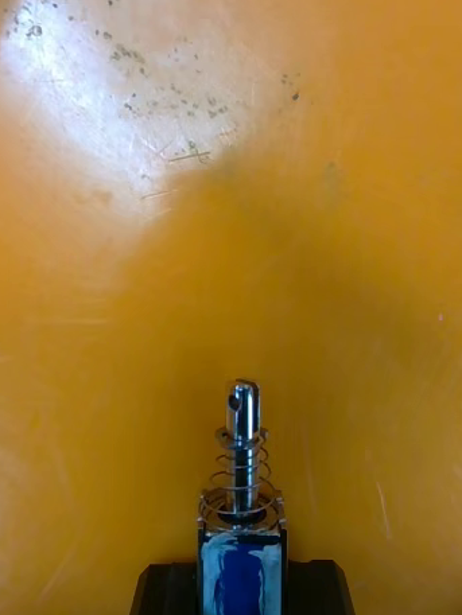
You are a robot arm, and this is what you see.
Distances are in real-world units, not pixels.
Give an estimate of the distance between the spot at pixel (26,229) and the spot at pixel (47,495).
Roughly 4.9 centimetres.
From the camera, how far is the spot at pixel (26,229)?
Roughly 9.2 centimetres.
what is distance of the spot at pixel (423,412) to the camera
Roughly 9.9 centimetres.
